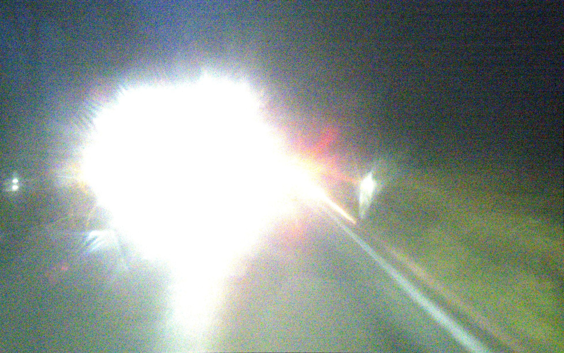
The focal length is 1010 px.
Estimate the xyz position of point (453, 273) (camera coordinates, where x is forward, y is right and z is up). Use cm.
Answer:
(1163, 201, -116)

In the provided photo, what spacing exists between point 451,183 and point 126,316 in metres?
19.1

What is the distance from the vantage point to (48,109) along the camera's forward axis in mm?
47476

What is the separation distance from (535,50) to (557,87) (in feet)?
4.23

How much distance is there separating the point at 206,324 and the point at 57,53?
3984 centimetres

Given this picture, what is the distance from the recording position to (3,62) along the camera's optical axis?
3754 cm

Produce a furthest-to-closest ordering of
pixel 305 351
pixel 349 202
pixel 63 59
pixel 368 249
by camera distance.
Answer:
pixel 63 59, pixel 349 202, pixel 368 249, pixel 305 351

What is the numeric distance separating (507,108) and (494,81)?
6.58ft

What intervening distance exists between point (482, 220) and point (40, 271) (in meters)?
8.75

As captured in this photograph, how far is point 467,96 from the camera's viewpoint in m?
41.0

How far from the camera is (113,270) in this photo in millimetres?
13102

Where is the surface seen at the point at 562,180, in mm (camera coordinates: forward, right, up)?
(23962, 6709, -180)

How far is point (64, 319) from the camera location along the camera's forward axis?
9.53m

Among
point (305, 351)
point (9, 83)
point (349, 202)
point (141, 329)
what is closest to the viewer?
point (305, 351)

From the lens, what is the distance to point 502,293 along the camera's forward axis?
9905mm

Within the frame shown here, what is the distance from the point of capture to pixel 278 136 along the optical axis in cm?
2819

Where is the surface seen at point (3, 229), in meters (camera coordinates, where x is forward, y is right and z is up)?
(23.65, -6.49, -1.32)

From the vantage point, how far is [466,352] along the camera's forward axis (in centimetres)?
825

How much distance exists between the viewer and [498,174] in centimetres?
2960

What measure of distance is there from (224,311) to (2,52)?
1172 inches

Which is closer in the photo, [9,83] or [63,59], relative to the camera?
[9,83]

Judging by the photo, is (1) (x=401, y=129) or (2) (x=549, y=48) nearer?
(2) (x=549, y=48)

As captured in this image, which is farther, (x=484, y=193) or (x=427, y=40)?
(x=427, y=40)
